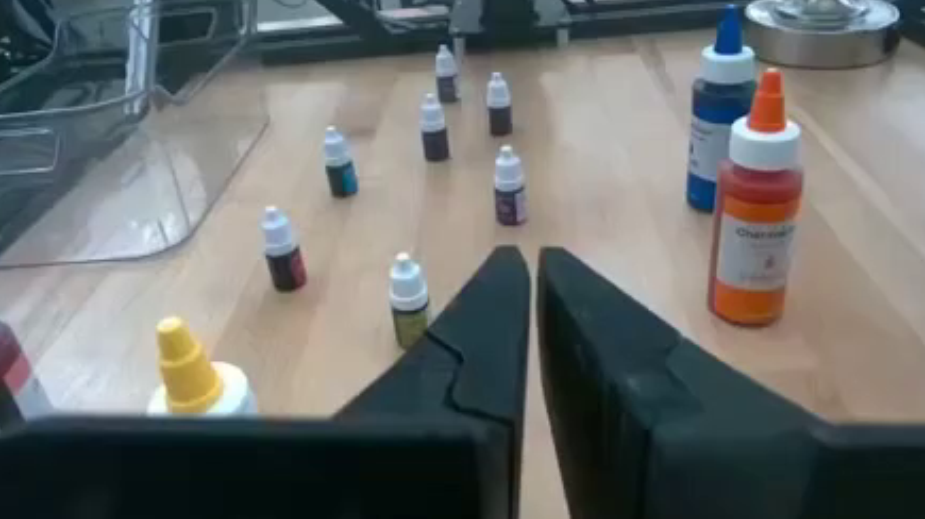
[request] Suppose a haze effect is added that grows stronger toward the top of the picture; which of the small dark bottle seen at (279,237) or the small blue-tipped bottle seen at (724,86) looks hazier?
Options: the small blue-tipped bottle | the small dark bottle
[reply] the small blue-tipped bottle
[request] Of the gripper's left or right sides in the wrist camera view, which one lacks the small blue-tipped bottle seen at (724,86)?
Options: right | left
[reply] left
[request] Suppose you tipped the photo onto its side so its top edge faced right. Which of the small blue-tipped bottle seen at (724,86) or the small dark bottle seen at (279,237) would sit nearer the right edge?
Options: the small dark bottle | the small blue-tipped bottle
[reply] the small blue-tipped bottle
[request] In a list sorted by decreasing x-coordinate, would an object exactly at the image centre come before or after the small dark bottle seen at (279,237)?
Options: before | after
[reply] before
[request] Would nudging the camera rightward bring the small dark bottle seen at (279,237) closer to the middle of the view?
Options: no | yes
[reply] no
